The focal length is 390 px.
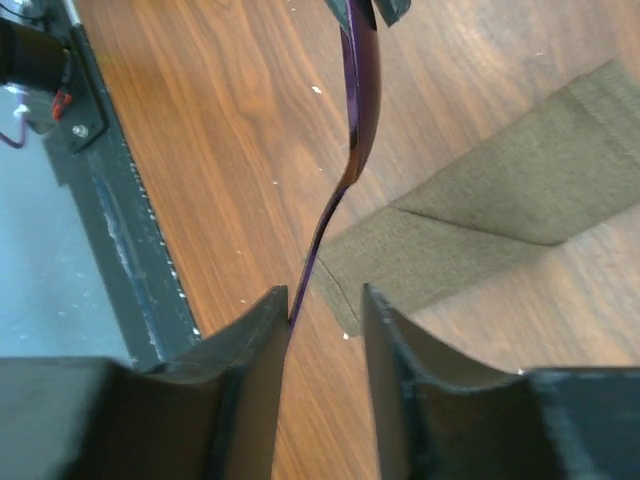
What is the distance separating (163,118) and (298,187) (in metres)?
0.18

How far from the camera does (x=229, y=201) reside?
15.22 inches

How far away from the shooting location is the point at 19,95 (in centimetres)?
50.6

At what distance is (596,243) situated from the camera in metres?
0.26

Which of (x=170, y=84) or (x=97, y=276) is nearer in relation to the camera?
(x=170, y=84)

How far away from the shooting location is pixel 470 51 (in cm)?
28.1

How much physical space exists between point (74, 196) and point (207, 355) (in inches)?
19.65

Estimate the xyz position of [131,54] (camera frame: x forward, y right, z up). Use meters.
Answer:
(0.424, -0.214, 0.209)

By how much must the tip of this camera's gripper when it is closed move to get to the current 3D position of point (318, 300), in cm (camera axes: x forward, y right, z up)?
(20.5, -0.7, -3.1)

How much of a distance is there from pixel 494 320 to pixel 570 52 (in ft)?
0.62

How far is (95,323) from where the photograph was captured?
0.49 metres

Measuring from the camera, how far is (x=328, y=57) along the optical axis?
32.7 centimetres

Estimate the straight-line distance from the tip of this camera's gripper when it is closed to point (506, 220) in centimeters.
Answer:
16.3

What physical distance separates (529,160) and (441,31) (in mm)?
120

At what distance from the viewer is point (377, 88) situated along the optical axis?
0.313ft

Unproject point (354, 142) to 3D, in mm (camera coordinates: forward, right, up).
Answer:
(100, 7, 26)

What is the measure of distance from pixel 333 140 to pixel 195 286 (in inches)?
8.40

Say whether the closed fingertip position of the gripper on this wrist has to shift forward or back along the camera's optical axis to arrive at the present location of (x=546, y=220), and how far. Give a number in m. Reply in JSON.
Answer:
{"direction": "forward", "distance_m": 0.095}

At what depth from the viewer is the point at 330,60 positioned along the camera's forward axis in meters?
0.33

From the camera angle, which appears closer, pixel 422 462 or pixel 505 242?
pixel 422 462

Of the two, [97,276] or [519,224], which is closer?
[519,224]

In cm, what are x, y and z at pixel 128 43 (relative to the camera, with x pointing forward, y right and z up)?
(42.5, -21.8, 22.2)

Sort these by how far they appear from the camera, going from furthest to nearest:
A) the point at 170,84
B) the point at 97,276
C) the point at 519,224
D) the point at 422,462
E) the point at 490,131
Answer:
the point at 97,276 → the point at 170,84 → the point at 490,131 → the point at 519,224 → the point at 422,462

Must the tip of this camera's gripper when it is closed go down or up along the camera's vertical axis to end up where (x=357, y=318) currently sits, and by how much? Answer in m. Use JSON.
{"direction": "down", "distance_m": 0.039}

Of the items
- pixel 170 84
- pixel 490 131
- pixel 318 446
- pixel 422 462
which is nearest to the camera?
pixel 422 462

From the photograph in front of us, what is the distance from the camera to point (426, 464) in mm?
60

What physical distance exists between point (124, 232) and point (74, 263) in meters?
0.10
